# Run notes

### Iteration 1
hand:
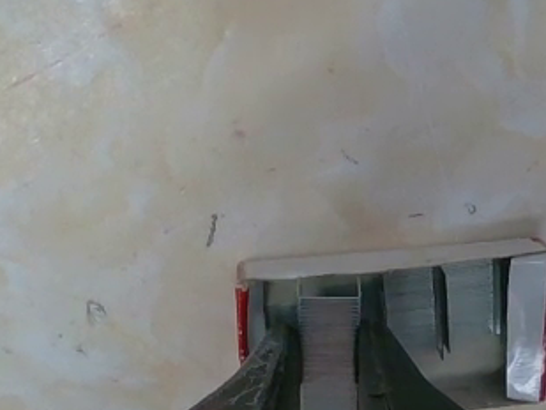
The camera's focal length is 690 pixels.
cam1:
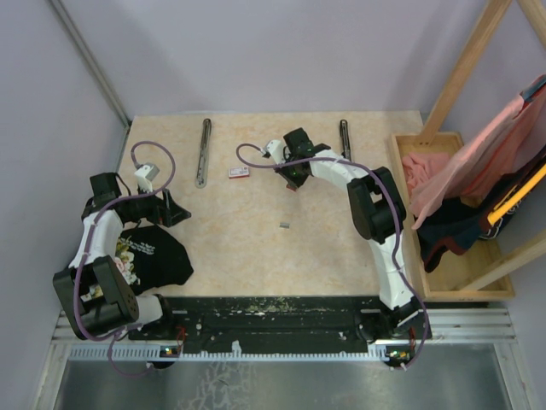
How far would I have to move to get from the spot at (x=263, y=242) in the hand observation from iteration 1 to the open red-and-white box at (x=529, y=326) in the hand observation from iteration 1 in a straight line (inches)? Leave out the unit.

2.5


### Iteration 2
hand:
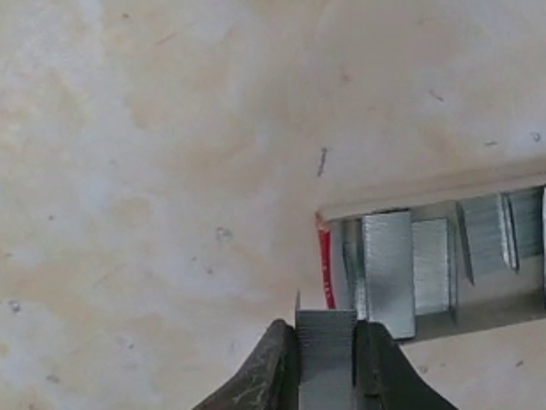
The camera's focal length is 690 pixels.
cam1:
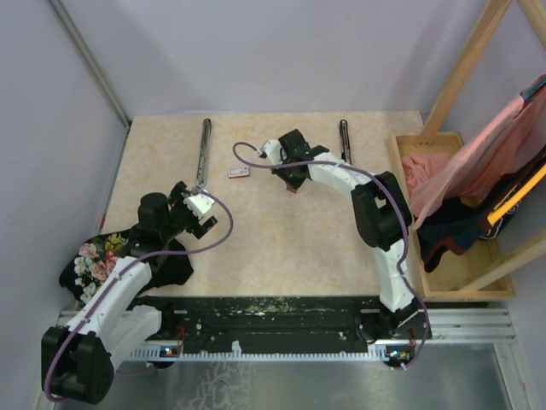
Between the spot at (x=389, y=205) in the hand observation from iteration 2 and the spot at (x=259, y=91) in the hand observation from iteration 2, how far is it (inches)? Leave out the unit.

1.7

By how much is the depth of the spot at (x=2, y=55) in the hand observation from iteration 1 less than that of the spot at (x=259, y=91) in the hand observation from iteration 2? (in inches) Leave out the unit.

1.2

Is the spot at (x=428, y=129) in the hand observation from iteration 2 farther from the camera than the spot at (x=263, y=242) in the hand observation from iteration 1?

Yes.

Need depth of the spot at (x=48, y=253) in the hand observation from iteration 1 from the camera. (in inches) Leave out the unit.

5.9

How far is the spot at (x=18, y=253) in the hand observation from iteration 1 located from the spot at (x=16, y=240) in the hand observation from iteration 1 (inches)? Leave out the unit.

0.1

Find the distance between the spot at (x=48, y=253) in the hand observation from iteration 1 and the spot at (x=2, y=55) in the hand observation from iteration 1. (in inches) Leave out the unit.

1.6

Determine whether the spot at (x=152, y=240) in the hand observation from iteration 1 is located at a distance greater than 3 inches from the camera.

Yes.

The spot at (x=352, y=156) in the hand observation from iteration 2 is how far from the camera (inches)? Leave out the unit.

6.8

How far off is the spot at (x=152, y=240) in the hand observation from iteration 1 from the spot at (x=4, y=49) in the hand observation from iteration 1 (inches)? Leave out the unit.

1.8

